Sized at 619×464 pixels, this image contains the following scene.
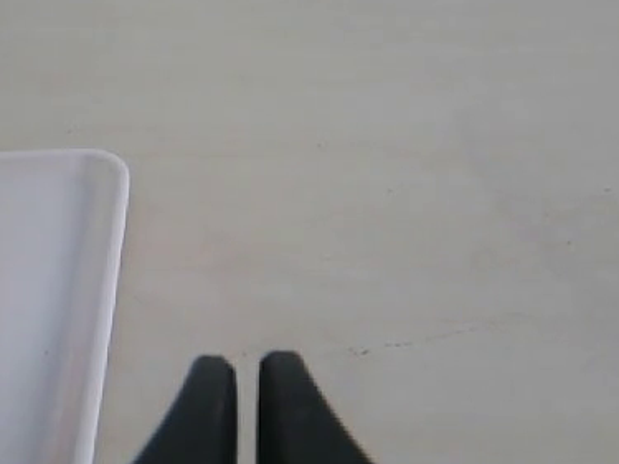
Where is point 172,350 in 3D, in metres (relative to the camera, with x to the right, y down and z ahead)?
(-0.058, 0.051, 0.346)

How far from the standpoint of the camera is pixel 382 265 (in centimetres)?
39.2

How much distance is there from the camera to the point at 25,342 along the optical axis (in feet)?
1.138

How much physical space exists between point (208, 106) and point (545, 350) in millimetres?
258

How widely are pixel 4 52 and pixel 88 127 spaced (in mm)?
131

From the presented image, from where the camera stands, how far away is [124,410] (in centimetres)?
32.2

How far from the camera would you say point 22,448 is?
305mm

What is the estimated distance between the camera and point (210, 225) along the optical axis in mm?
413

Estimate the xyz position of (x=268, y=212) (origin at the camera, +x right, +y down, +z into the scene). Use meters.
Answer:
(-0.021, -0.010, 0.422)

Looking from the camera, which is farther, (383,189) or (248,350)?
(383,189)

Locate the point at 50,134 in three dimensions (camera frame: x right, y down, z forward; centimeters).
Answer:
(-15.6, -5.9, 48.0)

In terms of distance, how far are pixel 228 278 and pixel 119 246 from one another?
0.057 meters

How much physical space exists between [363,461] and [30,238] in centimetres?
34.6

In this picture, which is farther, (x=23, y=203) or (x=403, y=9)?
(x=403, y=9)

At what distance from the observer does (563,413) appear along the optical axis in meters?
0.327

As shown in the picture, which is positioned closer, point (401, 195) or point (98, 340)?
point (98, 340)

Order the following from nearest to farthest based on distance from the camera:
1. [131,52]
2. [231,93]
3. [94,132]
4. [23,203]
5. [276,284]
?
[276,284] → [23,203] → [94,132] → [231,93] → [131,52]

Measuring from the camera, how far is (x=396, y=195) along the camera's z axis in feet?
1.428

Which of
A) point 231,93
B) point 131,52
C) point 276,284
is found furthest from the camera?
point 131,52

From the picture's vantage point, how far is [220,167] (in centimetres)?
45.4

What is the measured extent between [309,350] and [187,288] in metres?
0.068

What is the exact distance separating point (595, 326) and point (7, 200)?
29.4 centimetres

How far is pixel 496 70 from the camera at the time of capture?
54.5 cm
